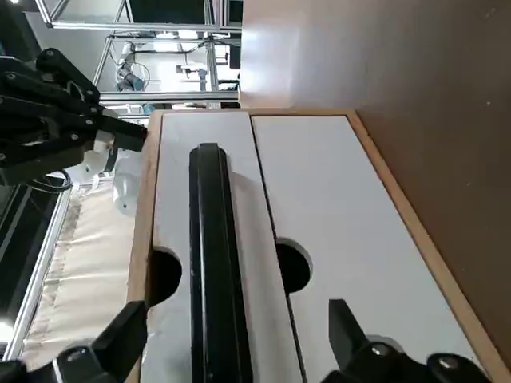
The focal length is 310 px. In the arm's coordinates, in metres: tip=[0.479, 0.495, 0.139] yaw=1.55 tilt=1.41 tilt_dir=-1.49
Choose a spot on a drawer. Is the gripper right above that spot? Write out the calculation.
Drawer: at (176, 216)
Spot straight below the gripper: (239, 301)
Gap right in the picture ≈ -0.075 m
Gap up in the picture ≈ 0.024 m
Picture right, in the arm's axes = (cos(yaw), sin(yaw)) = (cos(1.55), sin(1.55)) = (0.021, 1.000)
Picture up, in the arm's axes = (-sin(yaw), cos(yaw)) = (-1.000, 0.021)
Move = gap right * picture right + gap up * picture up = -0.075 * (0.021, 1.000) + 0.024 * (-1.000, 0.021) = (-0.026, -0.074) m
New position = tip + move = (0.479, 0.495) + (-0.026, -0.074) = (0.453, 0.421) m
Distance to move = sqrt((-0.026)^2 + (-0.074)^2) = 0.078 m
Lined up (within 0.02 m)? 0.078 >= 0.02, so no
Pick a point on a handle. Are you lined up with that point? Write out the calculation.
Handle: at (216, 263)
Spot straight below the gripper: (239, 301)
Gap right in the picture ≈ -0.012 m
Gap up in the picture ≈ 0.016 m
Picture right, in the arm's axes = (cos(yaw), sin(yaw)) = (cos(1.55), sin(1.55)) = (0.021, 1.000)
Picture up, in the arm's axes = (-sin(yaw), cos(yaw)) = (-1.000, 0.021)
Move = gap right * picture right + gap up * picture up = -0.012 * (0.021, 1.000) + 0.016 * (-1.000, 0.021) = (-0.016, -0.012) m
New position = tip + move = (0.479, 0.495) + (-0.016, -0.012) = (0.463, 0.483) m
Distance to move = sqrt((-0.016)^2 + (-0.012)^2) = 0.02000 m
Lined up (within 0.02 m)? 0.02000 >= 0.02, so no
